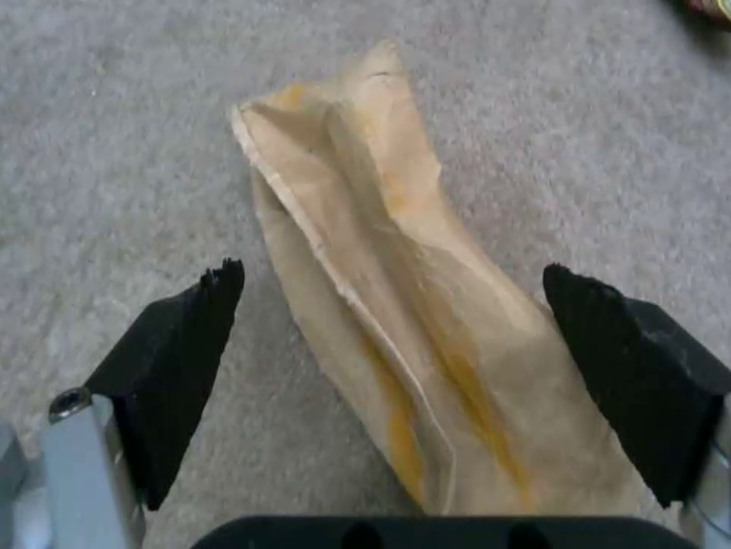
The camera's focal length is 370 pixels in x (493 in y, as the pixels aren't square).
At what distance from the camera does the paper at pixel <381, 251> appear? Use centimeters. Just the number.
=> 12.4
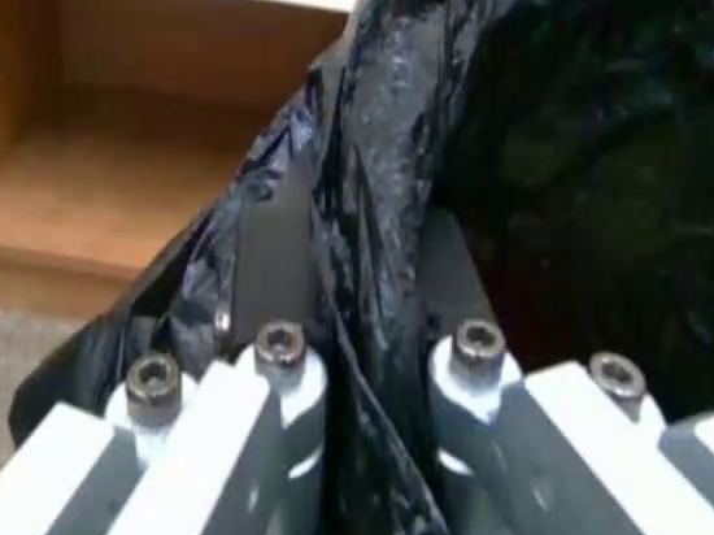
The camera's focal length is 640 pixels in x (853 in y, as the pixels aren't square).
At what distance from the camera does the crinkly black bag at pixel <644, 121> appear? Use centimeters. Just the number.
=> 18.4
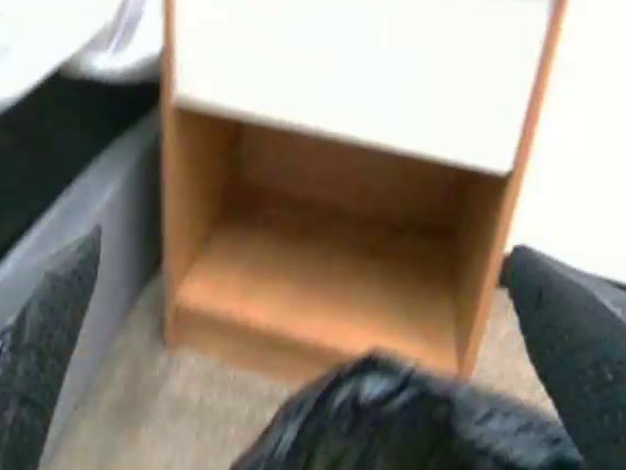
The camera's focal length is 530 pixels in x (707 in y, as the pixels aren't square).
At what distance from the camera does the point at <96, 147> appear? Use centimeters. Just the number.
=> 65.7
